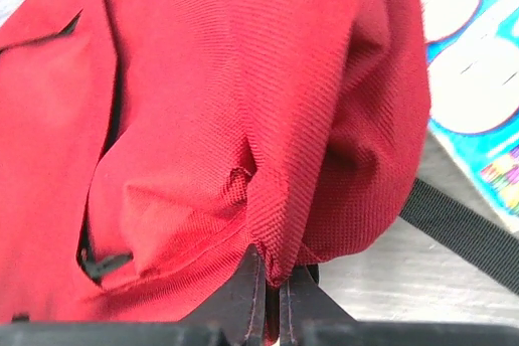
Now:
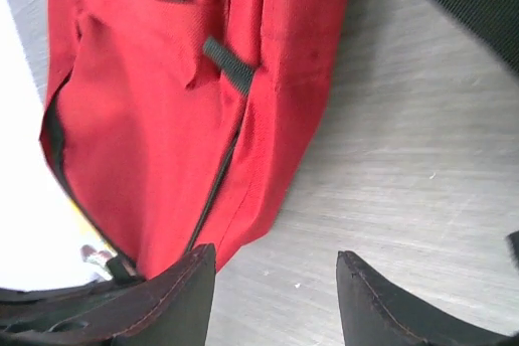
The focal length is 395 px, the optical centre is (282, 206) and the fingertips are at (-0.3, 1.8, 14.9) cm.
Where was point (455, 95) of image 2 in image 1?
[415, 253]
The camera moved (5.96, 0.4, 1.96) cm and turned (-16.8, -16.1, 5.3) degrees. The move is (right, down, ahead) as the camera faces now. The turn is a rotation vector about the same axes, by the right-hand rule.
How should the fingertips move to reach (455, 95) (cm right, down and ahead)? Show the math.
Same point in image 1: (415, 253)
Lens distortion: small
With the camera's turn undone = (415, 253) rotated by (16.8, 16.1, -5.3) degrees = (558, 113)
Parallax in x = 558 - 455 = 103 px
Pixels from centre = 558 - 282 = 276 px
Depth = (focal length * move right - pixels from centre * move ahead) / parallax = (395 * 5.96 - 276 * 1.96) / 103 = (2354.2 - 540.96) / 103 = 1813.24 / 103 = 17.6 cm
Right of the camera = (x - centre x) * depth / focal length = (455 - 282) * 17.6 / 395 = 7.7 cm
Down from the camera = (y - centre y) * depth / focal length = (95 - 206) * 17.6 / 395 = -4.9 cm
From the fingertips = (right, down, depth) - fingertips = (7.7, -4.9, 17.6) - (-0.3, 1.8, 14.9) = (8.0, -6.7, 2.7) cm
Is that point where the fingertips would close? no
